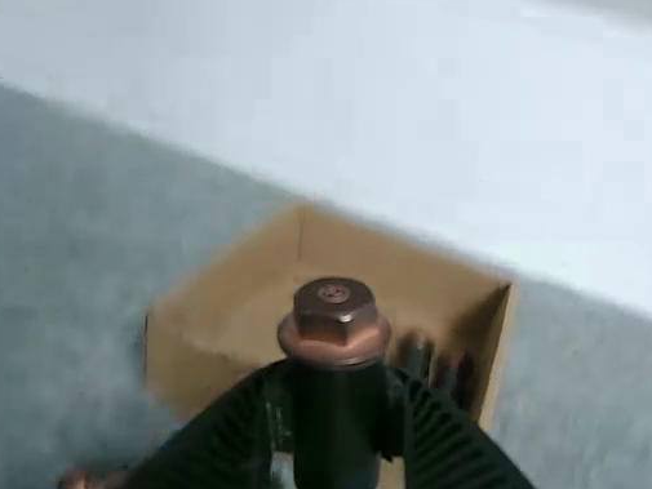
1. From the camera, how far is point column 371, row 481 in millimeters?
118
2. Could you tell me how far apart point column 542, row 272 and point column 239, row 72 really are in millimeters?
297
3. Find the distance between point column 239, row 72 and the camera. Report lengths in millimeters.
492
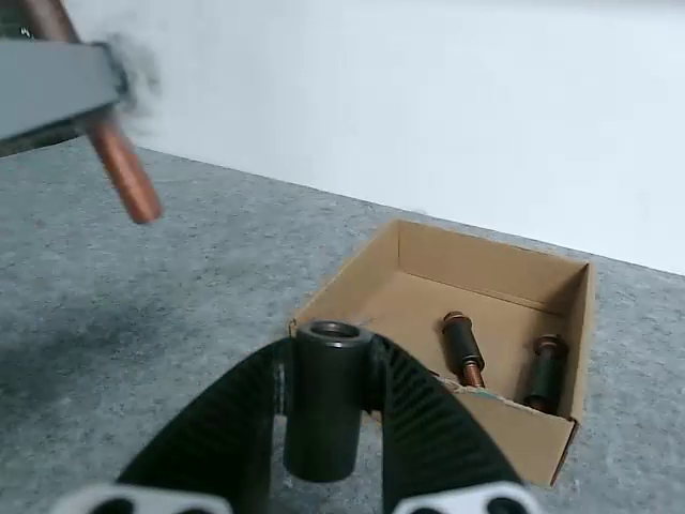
4. From the camera, how far is point column 223, row 450 in millimeters?
86
5. Could you tell me how far apart point column 223, row 450 and point column 472, row 56 really are in millimeters?
409
6. Find the distance between point column 653, row 62 and the camera. Report lengths in millimeters.
360
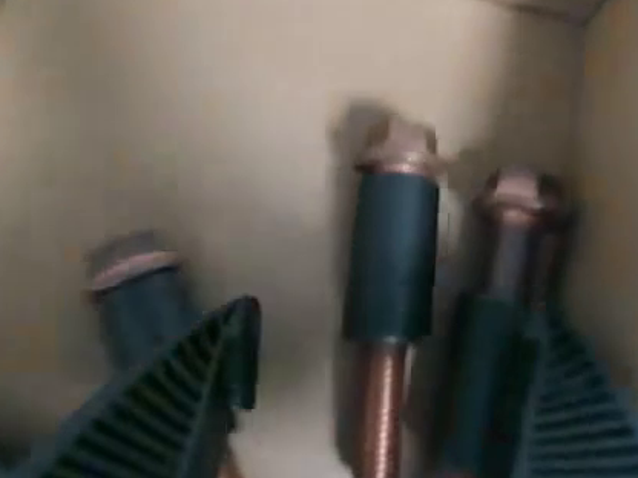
7. From the camera, how far is point column 112, row 60 in millimeters?
159
8. Could you tell me how far apart point column 112, row 60 and point column 28, row 296 really are in millimeters?
56
9. Find the distance between point column 382, row 382 and the camera. Report lengths in millimeters.
135
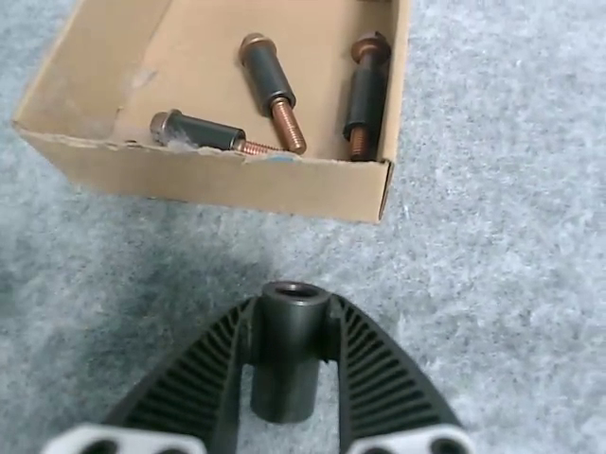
10. From the camera, how far is point column 37, row 20 in millimeters?
280
11. Could you tell me how far apart point column 242, row 15 and point column 507, row 211 really are in millimeters?
193
12. Find the distance between point column 413, row 392 and the camera. Report lengths in millimeters.
89
